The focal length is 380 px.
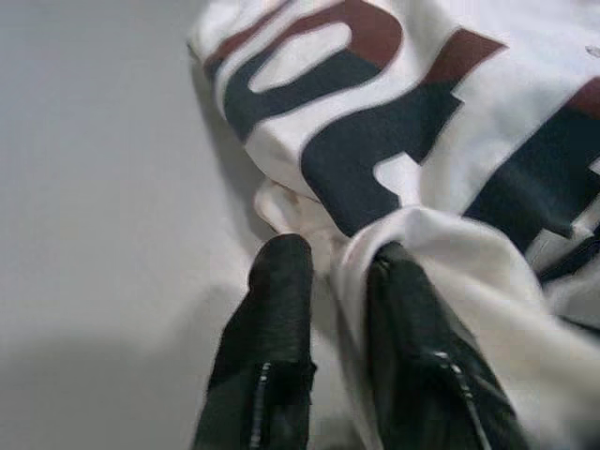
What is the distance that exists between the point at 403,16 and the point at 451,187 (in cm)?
9.4

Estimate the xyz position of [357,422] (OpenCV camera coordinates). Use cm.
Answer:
(1.2, 4.4, 8.4)

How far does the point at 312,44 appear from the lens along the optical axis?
0.588 feet

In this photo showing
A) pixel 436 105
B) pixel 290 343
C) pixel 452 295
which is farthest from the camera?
pixel 436 105

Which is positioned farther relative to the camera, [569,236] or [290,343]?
[569,236]

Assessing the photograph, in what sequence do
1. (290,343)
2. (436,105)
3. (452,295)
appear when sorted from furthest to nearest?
1. (436,105)
2. (452,295)
3. (290,343)

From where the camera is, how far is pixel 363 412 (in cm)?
8.0

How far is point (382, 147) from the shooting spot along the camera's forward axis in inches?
5.55

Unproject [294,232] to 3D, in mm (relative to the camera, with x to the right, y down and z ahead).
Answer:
(-4, 3, 146)

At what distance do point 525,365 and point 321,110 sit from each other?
0.114m

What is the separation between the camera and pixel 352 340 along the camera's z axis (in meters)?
0.081

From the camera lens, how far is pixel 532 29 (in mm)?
152

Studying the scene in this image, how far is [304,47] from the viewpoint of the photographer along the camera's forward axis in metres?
0.180

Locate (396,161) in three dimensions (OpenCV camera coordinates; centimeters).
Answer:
(3.3, -2.3, 13.8)

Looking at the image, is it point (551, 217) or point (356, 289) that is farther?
point (551, 217)

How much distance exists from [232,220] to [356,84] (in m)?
0.078

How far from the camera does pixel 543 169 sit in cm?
12.3

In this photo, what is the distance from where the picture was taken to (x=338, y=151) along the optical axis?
0.142 m

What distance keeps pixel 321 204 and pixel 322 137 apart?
26 mm

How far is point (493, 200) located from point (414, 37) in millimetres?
85

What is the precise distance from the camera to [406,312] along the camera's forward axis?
0.219ft

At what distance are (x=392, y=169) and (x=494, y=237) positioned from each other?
0.048 metres

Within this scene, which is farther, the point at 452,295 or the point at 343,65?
the point at 343,65
